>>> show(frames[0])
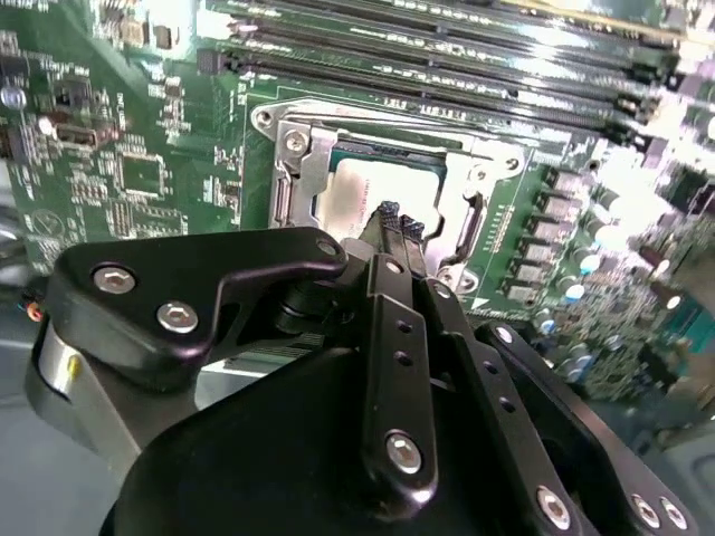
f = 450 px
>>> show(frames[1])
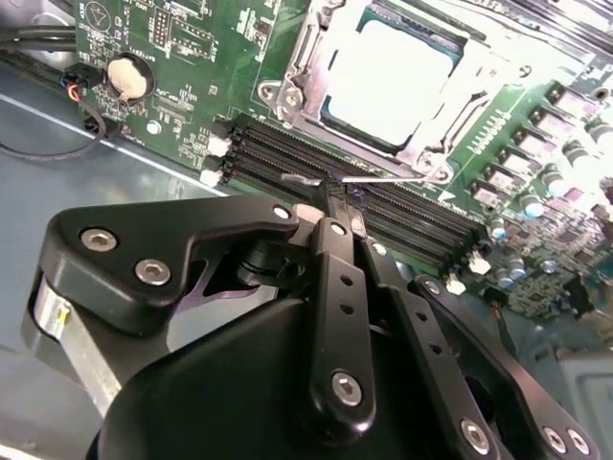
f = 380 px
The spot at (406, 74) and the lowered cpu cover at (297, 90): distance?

roughly 0.047 m

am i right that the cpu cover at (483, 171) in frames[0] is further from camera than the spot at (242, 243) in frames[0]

yes

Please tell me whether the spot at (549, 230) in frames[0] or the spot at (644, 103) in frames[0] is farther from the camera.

the spot at (549, 230) in frames[0]

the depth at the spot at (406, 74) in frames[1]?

roughly 0.154 m

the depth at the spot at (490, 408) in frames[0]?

roughly 0.080 m

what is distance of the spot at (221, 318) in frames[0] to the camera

roughly 0.096 m

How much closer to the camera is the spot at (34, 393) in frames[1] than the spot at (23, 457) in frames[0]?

0.042 m

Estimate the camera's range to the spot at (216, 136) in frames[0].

roughly 0.163 m

